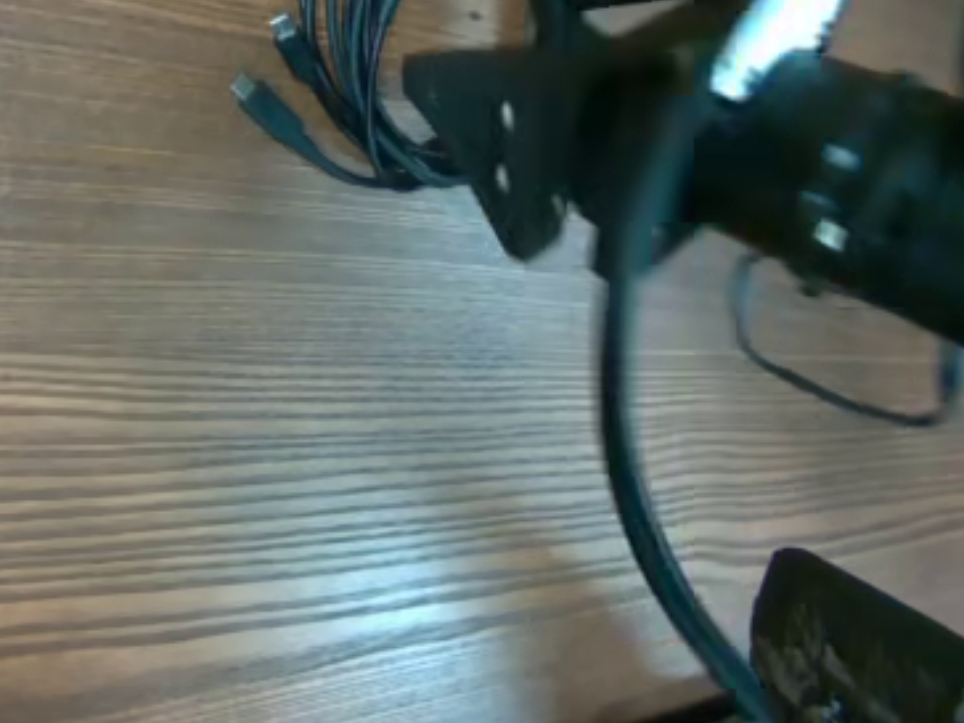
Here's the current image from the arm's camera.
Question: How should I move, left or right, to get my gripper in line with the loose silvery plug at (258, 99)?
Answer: left

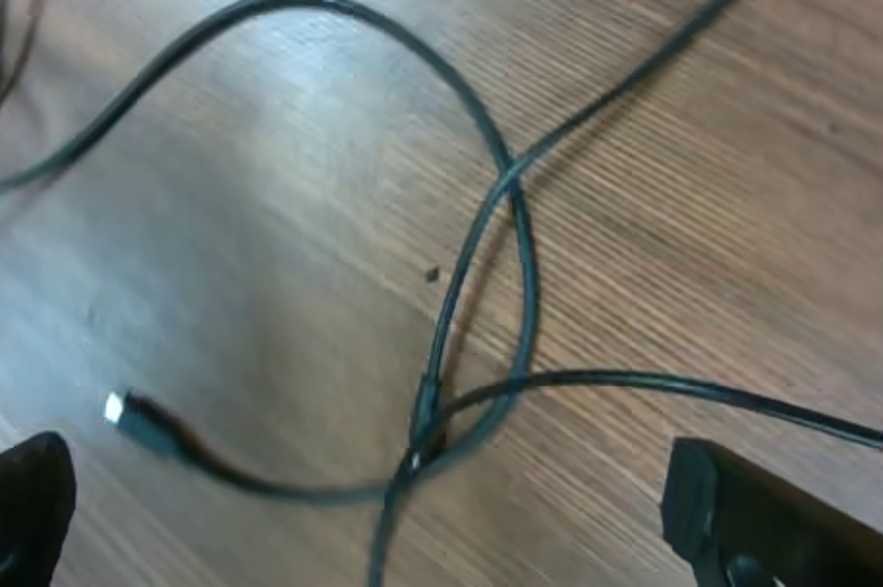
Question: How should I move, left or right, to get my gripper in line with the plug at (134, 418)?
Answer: left

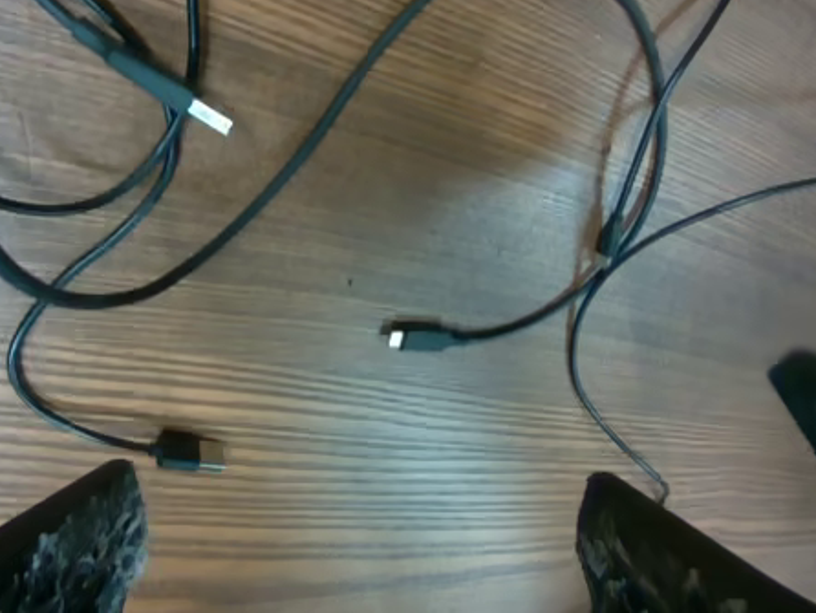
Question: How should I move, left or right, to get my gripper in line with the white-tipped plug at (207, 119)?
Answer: left

